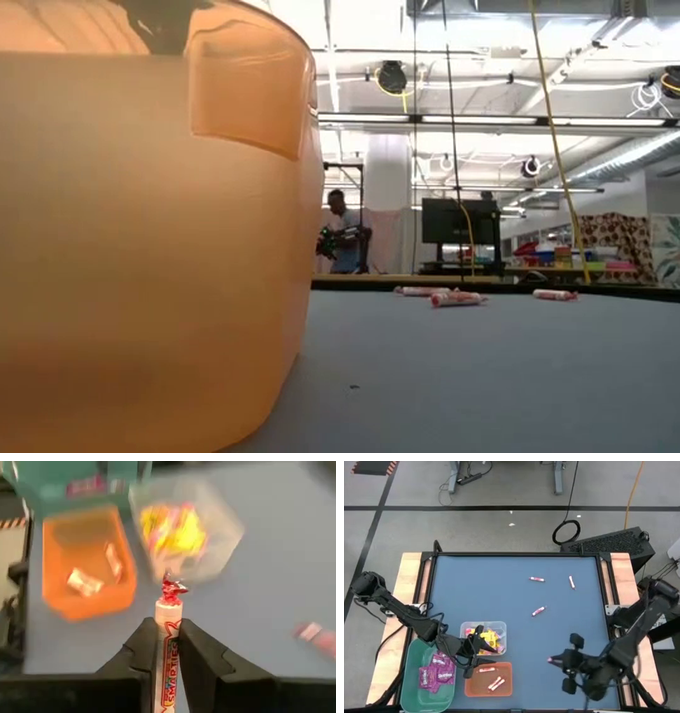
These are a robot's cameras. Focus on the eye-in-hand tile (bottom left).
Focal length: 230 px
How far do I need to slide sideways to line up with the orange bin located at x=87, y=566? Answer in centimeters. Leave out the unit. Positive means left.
+12.2
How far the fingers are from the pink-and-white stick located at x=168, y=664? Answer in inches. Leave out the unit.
0.7
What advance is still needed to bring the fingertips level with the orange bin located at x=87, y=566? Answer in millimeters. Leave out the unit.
296
